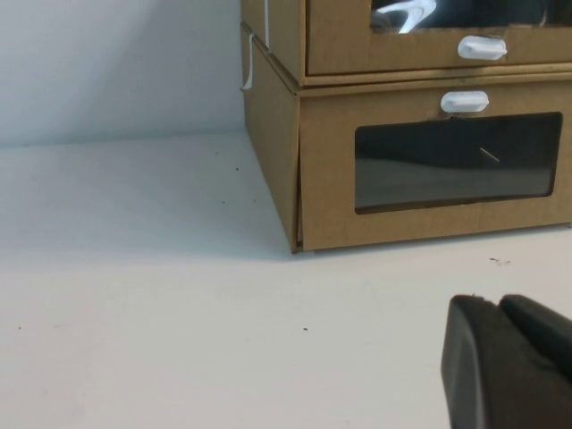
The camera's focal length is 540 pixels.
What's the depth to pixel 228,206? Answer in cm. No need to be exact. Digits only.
54

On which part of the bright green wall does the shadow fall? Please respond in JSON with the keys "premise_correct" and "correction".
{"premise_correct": false, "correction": "The wall is not bright green; it is a pale bluish-grey."}

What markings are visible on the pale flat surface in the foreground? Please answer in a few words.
A few small dark specks.

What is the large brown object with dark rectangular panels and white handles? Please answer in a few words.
A toy or model cabinet, possibly an oven.

